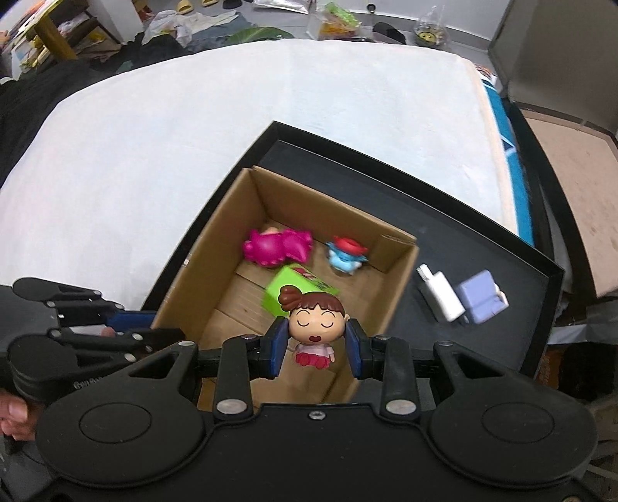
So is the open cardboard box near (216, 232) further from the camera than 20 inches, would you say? No.
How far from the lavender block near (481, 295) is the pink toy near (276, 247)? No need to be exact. 8 inches.
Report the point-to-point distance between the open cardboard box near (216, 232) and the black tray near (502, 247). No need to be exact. 13 inches.
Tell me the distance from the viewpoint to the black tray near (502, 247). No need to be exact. 12 inches.
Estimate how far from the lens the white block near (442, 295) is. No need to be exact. 10 inches.
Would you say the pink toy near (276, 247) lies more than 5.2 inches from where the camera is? Yes.
